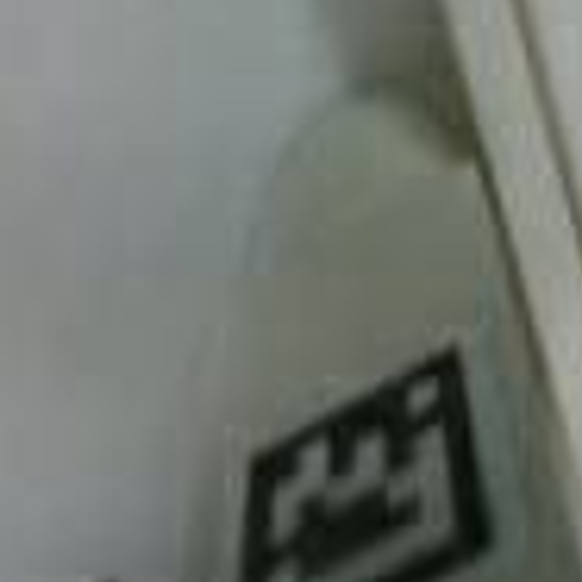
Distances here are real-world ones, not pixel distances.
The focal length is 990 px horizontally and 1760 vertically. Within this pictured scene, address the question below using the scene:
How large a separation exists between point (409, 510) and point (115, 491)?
0.080 m

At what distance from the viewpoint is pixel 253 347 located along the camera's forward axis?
10.4 cm

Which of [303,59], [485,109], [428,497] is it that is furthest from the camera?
[303,59]

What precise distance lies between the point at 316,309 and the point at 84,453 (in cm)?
5.7

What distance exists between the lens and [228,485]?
90mm

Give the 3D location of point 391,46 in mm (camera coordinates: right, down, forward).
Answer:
(14, -19, 136)

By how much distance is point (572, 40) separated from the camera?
108mm

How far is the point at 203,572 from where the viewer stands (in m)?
0.084

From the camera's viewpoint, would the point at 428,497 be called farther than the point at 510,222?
No

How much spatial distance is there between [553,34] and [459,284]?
24mm

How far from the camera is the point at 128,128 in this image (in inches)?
5.48

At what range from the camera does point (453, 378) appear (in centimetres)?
8.6

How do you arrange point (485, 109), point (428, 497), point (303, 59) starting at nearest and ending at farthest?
point (428, 497) < point (485, 109) < point (303, 59)

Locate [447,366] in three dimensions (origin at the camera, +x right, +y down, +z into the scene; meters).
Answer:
(0.014, 0.004, 0.087)

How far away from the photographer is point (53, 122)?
0.139m

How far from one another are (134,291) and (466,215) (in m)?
0.057

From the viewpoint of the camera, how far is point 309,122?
0.138 m

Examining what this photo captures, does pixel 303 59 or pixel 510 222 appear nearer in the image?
pixel 510 222

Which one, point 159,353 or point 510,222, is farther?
point 159,353

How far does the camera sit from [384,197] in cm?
12.6

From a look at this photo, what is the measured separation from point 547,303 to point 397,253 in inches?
0.87

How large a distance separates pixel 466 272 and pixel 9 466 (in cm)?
8.0

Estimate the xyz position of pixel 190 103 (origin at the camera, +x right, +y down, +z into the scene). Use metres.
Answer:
(-0.014, -0.015, 0.138)
